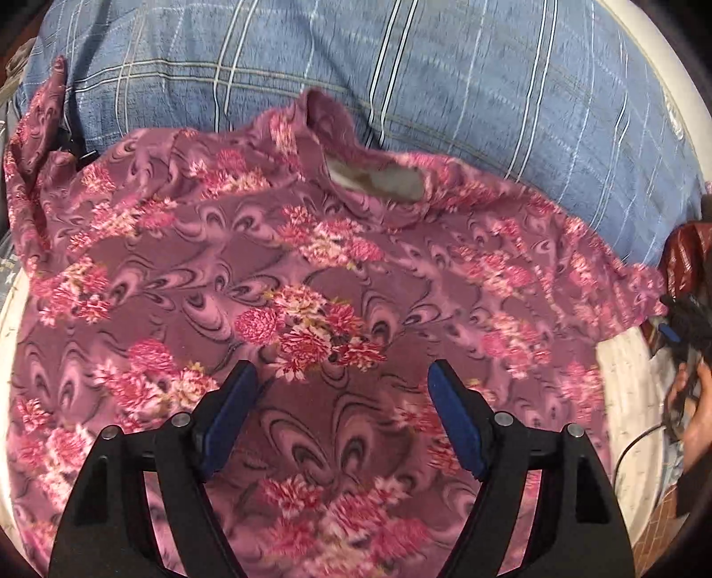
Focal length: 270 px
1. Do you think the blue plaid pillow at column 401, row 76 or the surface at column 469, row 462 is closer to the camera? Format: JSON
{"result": "surface at column 469, row 462"}
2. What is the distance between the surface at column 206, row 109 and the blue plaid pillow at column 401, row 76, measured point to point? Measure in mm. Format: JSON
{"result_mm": 183}
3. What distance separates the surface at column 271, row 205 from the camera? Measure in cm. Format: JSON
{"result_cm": 17.9}
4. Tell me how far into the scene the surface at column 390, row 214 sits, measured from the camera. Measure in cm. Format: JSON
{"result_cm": 20.4}
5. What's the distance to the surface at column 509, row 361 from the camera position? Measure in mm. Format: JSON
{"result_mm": 158}
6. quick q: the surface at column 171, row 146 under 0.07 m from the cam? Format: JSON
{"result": false}
